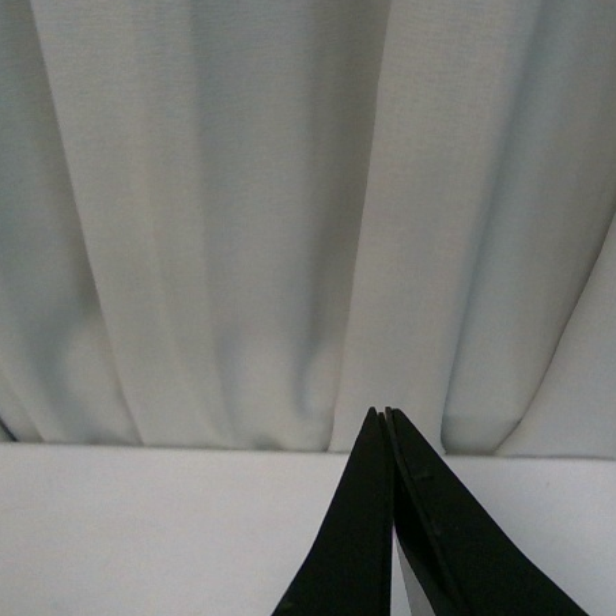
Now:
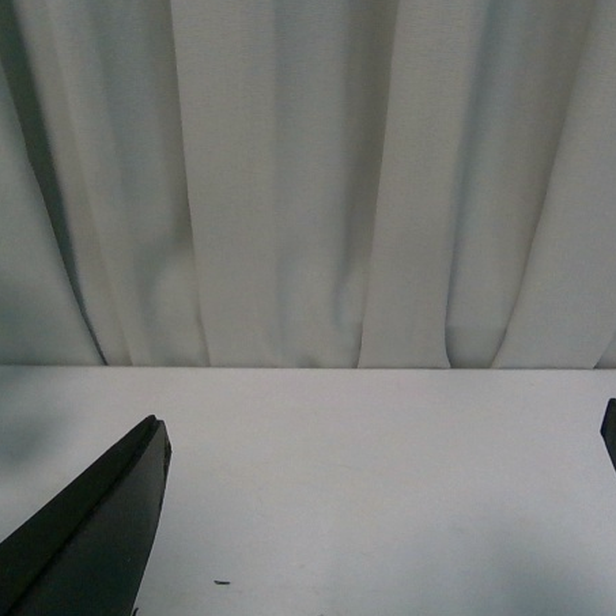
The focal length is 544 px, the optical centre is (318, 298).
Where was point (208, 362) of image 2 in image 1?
[140, 441]
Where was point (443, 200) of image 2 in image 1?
[449, 277]
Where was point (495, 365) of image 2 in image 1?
[500, 453]
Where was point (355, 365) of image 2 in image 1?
[325, 448]
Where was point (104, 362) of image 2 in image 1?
[7, 435]
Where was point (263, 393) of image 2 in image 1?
[205, 489]
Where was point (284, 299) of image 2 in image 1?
[231, 381]
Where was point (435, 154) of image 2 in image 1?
[441, 218]
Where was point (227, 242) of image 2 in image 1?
[147, 316]
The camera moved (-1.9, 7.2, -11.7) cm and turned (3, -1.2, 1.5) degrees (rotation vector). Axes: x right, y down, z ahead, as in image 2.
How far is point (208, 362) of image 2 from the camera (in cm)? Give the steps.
In image 1: (140, 441)
Lens distortion: small
Corrected for the turn = (140, 441) rotated by (-3, 1.2, -1.5) degrees = (154, 475)
Parallax in y = 475 - 362 = 113 px
Pixels from centre = 475 - 298 = 177 px
Depth = (focal length × move down - pixels from centre × move ahead) / parallax = (544 × 7.2 - 177 × (-11.7)) / 113 = (3916.8 - (-2070.9)) / 113 = 5987.7 / 113 = 53.0 cm
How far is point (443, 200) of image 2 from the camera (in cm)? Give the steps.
In image 1: (449, 277)
Lens distortion: small
Corrected for the turn = (449, 277) rotated by (-3, 1.2, -1.5) degrees = (461, 302)
Parallax in y = 302 - 200 = 102 px
Pixels from centre = 302 - 298 = 4 px
Depth = (focal length × move down - pixels from centre × move ahead) / parallax = (544 × 7.2 - 4 × (-11.7)) / 102 = (3916.8 - (-46.8)) / 102 = 3963.6 / 102 = 38.9 cm
